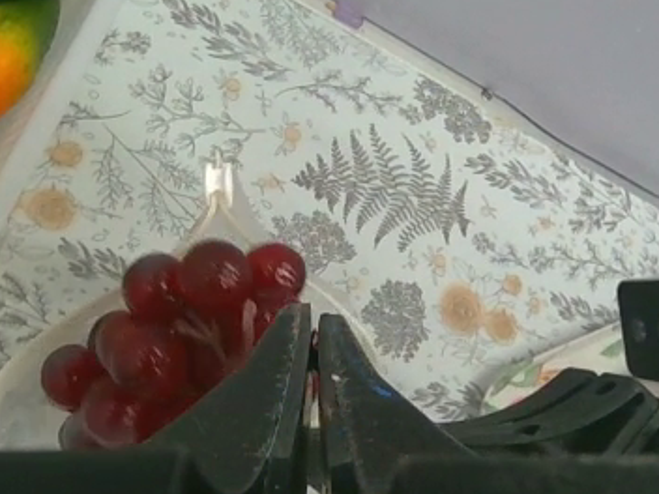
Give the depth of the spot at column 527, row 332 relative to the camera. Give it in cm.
61.6
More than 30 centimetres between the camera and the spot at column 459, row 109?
Yes.
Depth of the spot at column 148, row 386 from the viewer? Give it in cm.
19.1
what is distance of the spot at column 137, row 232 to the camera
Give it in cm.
49.7
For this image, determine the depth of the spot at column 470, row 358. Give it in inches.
23.1
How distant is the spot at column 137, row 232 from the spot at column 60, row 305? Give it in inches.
2.7
